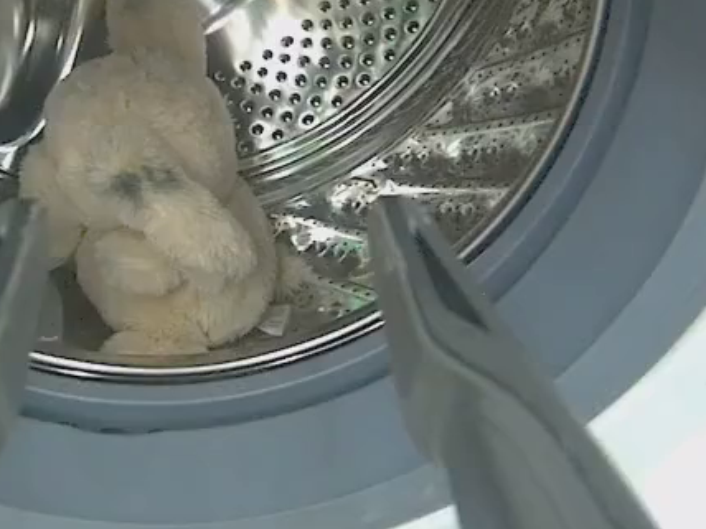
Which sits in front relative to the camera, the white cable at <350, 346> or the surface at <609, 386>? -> I don't see any white cable in this image.
Where in the image do you see the plush laundry, and how far from the camera (in cm)? -> <154, 211>, 37.2 centimetres
